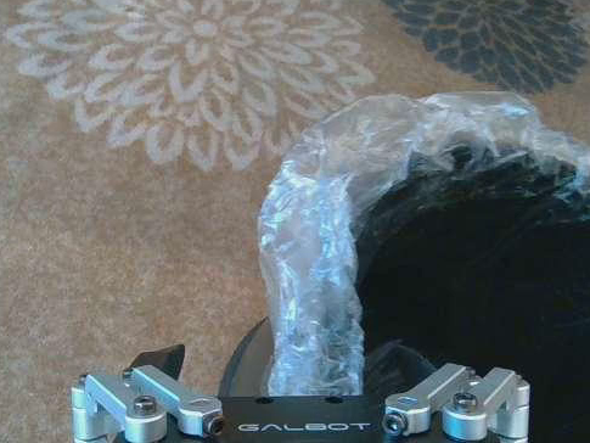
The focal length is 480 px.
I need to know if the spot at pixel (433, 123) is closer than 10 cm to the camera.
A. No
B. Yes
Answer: A. No
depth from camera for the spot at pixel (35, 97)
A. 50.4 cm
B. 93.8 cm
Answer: A. 50.4 cm
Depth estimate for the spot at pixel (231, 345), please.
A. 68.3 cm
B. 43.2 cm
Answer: B. 43.2 cm
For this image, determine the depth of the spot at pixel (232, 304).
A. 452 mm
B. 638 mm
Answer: A. 452 mm
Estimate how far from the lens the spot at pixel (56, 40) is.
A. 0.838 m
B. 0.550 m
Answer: B. 0.550 m
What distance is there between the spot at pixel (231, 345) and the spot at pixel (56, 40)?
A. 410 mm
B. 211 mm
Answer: A. 410 mm
